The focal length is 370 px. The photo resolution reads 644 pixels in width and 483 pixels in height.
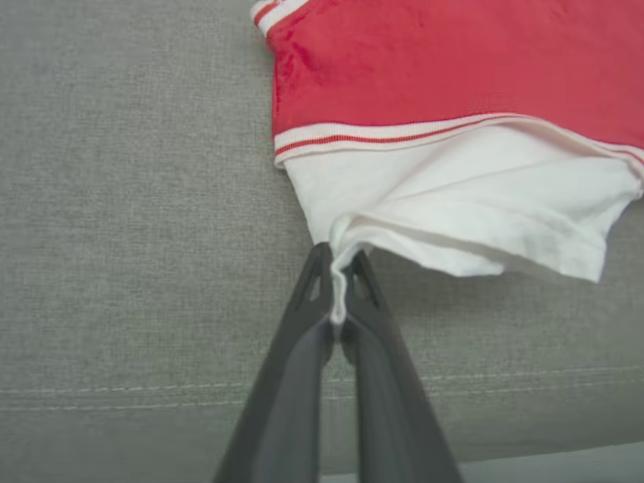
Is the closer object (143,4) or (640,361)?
(640,361)

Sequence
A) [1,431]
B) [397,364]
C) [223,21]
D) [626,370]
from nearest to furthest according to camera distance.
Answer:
[397,364], [1,431], [626,370], [223,21]

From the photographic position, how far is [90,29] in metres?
0.209

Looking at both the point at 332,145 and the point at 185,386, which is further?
the point at 332,145

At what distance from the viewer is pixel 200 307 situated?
158mm

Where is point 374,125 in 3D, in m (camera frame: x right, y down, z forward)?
(0.027, -0.060, 0.187)

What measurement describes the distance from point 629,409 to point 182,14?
0.331m

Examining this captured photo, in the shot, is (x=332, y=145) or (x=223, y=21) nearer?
(x=332, y=145)

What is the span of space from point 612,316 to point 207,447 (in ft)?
0.641

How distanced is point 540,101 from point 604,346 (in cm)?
13.5

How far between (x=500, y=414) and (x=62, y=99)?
10.53 inches

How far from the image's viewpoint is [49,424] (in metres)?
0.145

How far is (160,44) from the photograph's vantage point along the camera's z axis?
208 mm

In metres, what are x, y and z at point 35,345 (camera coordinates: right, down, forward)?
(-0.117, 0.042, 0.148)

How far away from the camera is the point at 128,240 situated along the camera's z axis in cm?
16.3

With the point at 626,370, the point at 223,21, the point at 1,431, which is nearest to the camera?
the point at 1,431

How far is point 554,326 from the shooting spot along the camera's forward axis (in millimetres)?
173

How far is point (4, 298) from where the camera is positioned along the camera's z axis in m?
0.150

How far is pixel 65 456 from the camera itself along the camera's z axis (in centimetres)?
14.7

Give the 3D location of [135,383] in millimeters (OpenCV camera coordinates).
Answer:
(-76, 58, 151)

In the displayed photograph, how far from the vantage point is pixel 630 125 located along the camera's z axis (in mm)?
210

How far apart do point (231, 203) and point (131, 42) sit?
12.4 cm

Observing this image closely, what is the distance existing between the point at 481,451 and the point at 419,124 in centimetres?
16.1
